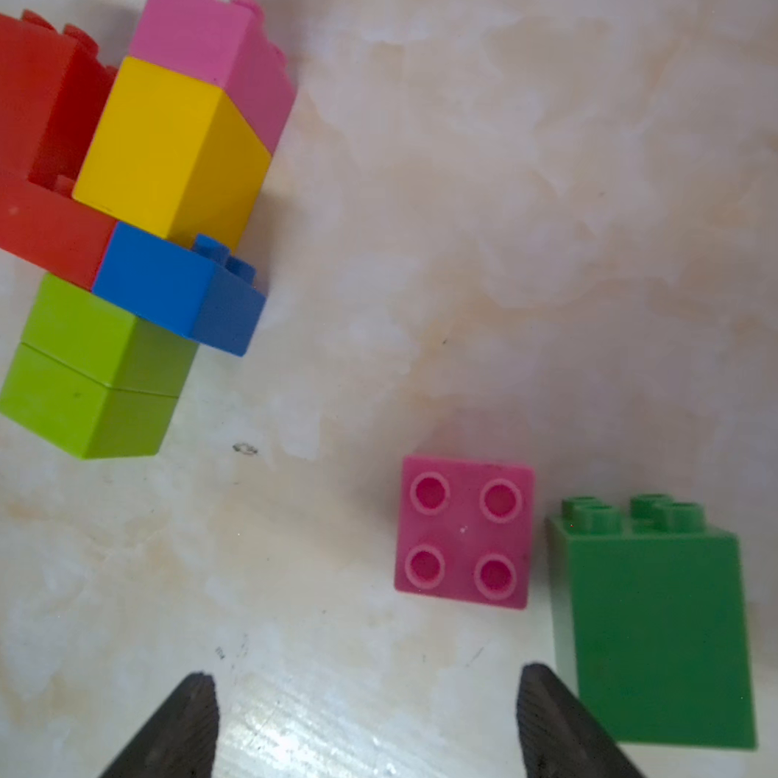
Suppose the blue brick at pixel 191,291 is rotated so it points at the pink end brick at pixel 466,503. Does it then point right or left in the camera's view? Right.
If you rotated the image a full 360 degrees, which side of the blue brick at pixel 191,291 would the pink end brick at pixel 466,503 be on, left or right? Right.
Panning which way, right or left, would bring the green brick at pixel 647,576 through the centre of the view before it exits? Right.
